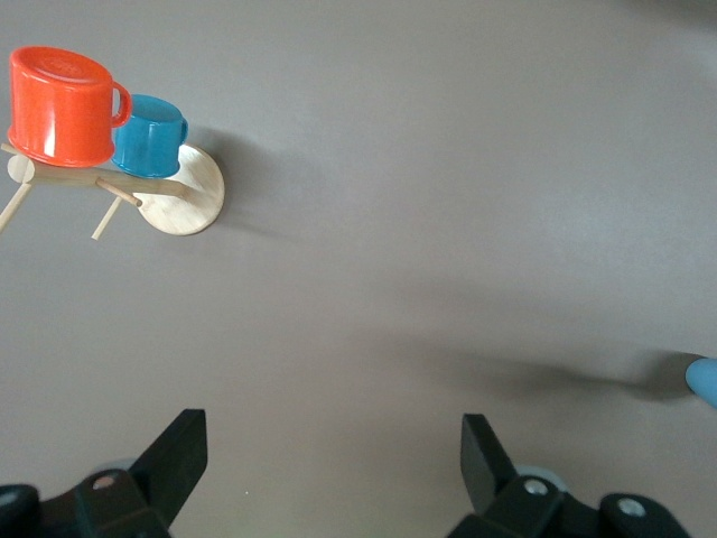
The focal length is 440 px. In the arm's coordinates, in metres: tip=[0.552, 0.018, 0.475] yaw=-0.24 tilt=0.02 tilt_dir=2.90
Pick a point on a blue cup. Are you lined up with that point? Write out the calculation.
Blue cup: at (148, 140)
Where the gripper would land: (361, 287)
Error right in the picture ≈ -0.226 m
Error up in the picture ≈ 0.184 m
Picture right, in the arm's axes = (cos(yaw), sin(yaw)) = (cos(-0.24), sin(-0.24)) = (0.971, -0.238)
Picture up, in the arm's axes = (-sin(yaw), cos(yaw)) = (0.238, 0.971)
Move = error right · picture right + error up · picture up = -0.226 · (0.971, -0.238) + 0.184 · (0.238, 0.971) = (-0.176, 0.232) m
New position = tip + move = (0.552, 0.018) + (-0.176, 0.232) = (0.376, 0.250) m
Distance to move = √((-0.176)² + 0.232²) = 0.291 m
Lined up (within 0.02 m)? 0.291 ≥ 0.02, so no
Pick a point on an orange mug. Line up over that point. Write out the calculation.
Orange mug: at (61, 89)
Where the gripper would land: (361, 287)
Error right in the picture ≈ -0.217 m
Error up in the picture ≈ 0.190 m
Picture right, in the arm's axes = (cos(yaw), sin(yaw)) = (cos(-0.24), sin(-0.24)) = (0.971, -0.238)
Picture up, in the arm's axes = (-sin(yaw), cos(yaw)) = (0.238, 0.971)
Move = error right · picture right + error up · picture up = -0.217 · (0.971, -0.238) + 0.190 · (0.238, 0.971) = (-0.165, 0.236) m
New position = tip + move = (0.552, 0.018) + (-0.165, 0.236) = (0.387, 0.254) m
Distance to move = √((-0.165)² + 0.236²) = 0.288 m
Lined up before the move (within 0.02 m)? 0.288 ≥ 0.02, so no
